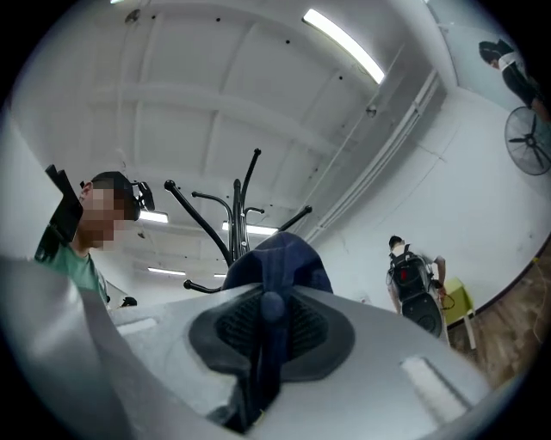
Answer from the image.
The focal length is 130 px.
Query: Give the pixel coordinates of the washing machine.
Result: not in the image
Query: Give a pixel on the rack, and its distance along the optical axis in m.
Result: (237, 215), 0.36 m
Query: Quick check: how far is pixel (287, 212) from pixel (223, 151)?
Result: about 2.21 m
